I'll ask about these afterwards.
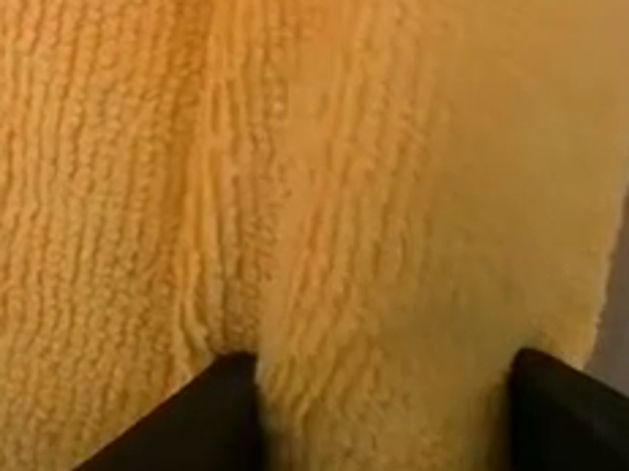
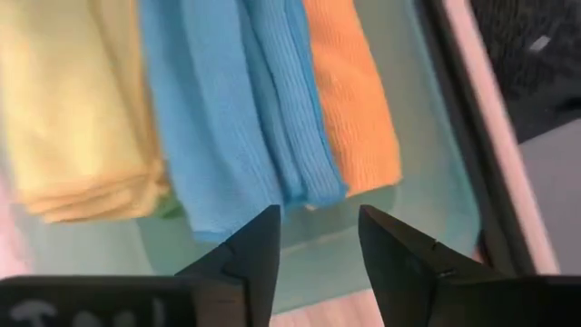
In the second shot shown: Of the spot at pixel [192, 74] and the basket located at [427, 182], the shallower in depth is the spot at pixel [192, 74].
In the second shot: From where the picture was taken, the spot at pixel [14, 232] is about 19.1 cm away.
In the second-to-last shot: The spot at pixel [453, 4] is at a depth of 9.1 cm.
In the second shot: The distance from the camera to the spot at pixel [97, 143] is 12.1 cm.
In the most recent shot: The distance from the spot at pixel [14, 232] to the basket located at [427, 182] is 27.3 cm.
